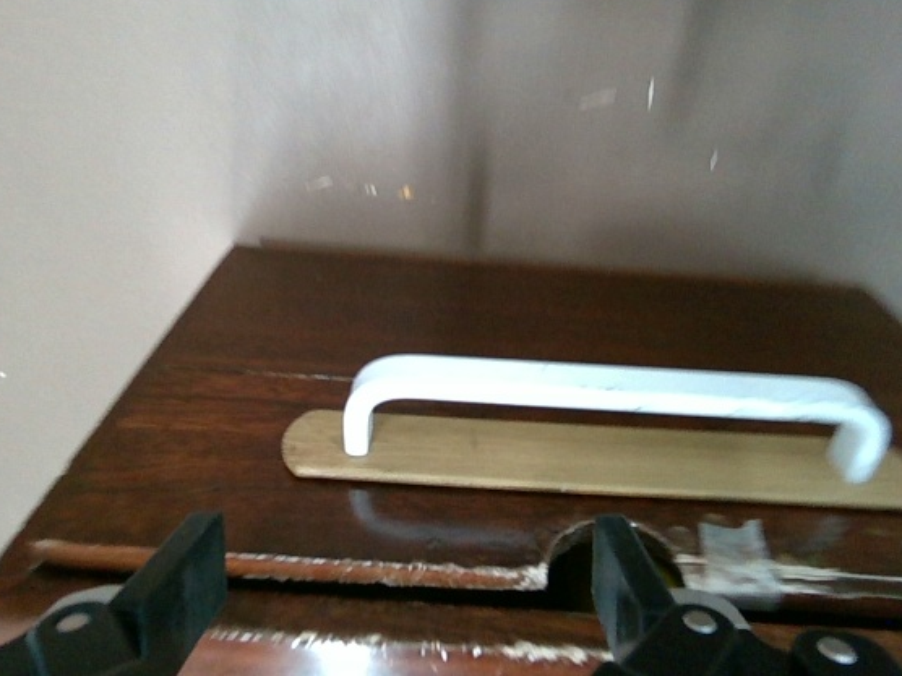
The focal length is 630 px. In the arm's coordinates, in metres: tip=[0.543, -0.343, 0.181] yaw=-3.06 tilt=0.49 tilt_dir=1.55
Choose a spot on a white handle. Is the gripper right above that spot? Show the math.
White handle: at (399, 376)
Where the gripper would land: (420, 442)
Error right in the picture ≈ -0.005 m
Error up in the picture ≈ 0.025 m
Picture right, in the arm's axes = (cos(yaw), sin(yaw)) = (cos(-3.06), sin(-3.06)) = (-0.997, -0.082)
Picture up, in the arm's axes = (-sin(yaw), cos(yaw)) = (0.082, -0.997)
Move = error right · picture right + error up · picture up = -0.005 · (-0.997, -0.082) + 0.025 · (0.082, -0.997) = (0.007, -0.025) m
Target = tip + move = (0.543, -0.343) + (0.007, -0.025) = (0.550, -0.368) m
Length of the move = √(0.007² + (-0.025)²) = 0.026 m
Lined up (within 0.02 m)? 0.026 ≥ 0.02, so no
